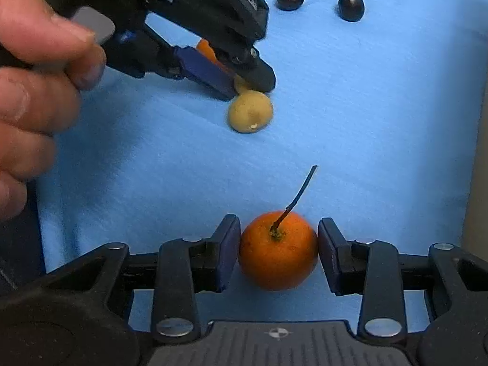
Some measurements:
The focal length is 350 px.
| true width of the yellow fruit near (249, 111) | 3.0 centimetres |
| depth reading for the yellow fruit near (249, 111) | 22.6 centimetres |
